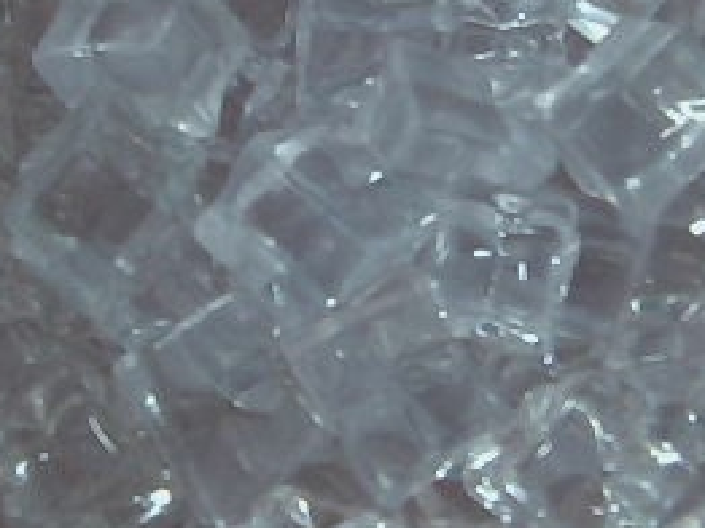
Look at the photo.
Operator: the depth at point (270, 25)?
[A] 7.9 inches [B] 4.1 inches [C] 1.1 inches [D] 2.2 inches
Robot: [A] 7.9 inches
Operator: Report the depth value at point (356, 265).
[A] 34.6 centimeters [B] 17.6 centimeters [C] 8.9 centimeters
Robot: [B] 17.6 centimeters
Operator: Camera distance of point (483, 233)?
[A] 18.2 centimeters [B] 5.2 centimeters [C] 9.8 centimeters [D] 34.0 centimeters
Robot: [A] 18.2 centimeters
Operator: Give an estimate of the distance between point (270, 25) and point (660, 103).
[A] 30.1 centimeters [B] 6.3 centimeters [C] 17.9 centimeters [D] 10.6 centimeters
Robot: [B] 6.3 centimeters
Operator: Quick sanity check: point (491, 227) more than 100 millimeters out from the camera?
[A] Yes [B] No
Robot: [A] Yes
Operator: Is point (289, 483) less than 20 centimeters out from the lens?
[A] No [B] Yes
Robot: [B] Yes
